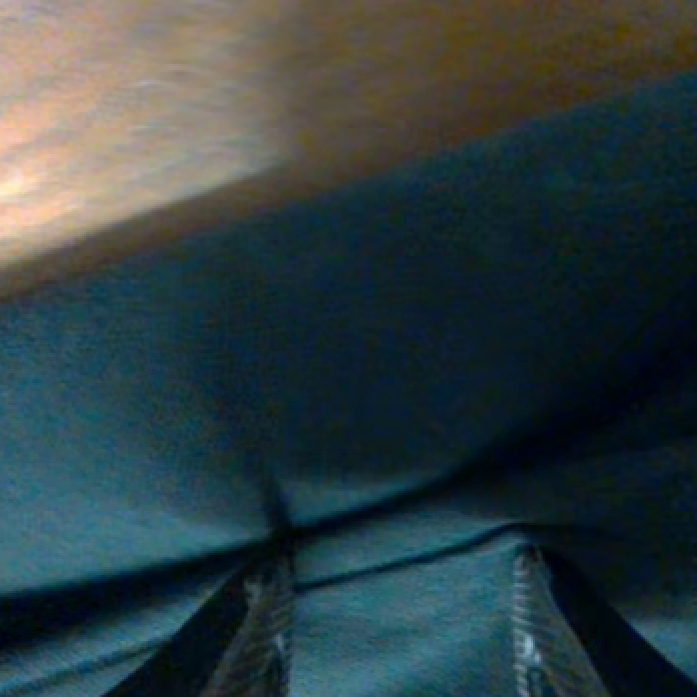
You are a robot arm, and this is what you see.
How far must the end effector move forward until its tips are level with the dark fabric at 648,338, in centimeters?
2.1 centimeters
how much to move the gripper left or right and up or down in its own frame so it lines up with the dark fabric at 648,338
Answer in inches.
right by 1.5 inches / up by 1.3 inches
